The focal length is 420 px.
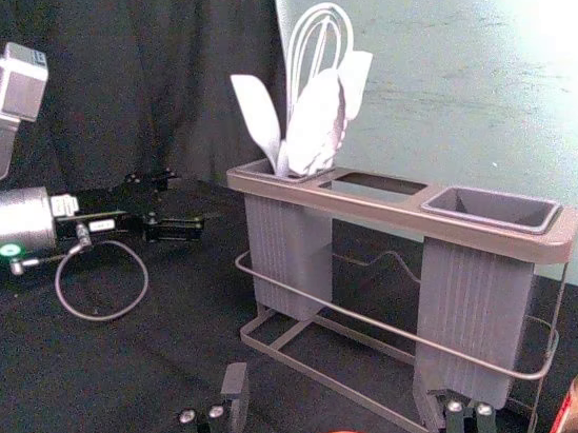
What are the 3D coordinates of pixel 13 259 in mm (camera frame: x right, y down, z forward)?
(-256, 40, 391)

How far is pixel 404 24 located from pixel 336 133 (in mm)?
601

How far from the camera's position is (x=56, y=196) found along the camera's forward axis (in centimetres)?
38.8

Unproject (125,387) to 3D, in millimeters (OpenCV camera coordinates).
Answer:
(-135, 142, 344)

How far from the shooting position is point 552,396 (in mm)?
306

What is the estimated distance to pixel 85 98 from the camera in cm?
76.7

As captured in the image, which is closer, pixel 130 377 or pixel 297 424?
pixel 297 424

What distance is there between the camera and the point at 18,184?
0.739 m

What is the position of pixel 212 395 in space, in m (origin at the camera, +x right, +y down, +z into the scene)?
(-0.061, 0.143, 0.330)

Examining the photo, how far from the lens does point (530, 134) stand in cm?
68.4

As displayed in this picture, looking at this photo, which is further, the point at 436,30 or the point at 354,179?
the point at 436,30

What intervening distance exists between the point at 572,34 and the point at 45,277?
805 millimetres

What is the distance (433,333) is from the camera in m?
0.256

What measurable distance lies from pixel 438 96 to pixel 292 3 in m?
0.401

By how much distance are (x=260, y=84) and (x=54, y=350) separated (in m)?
0.312

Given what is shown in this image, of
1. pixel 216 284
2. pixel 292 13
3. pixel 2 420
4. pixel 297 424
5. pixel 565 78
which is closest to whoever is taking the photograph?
pixel 297 424

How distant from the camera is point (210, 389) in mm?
336

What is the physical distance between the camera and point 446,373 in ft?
0.857

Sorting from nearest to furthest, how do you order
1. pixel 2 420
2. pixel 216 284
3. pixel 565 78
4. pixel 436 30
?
pixel 2 420
pixel 216 284
pixel 565 78
pixel 436 30

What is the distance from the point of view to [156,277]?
1.629 feet

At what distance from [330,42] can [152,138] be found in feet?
1.415

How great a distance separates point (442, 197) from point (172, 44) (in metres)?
0.759

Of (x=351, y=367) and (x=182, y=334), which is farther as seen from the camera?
(x=182, y=334)
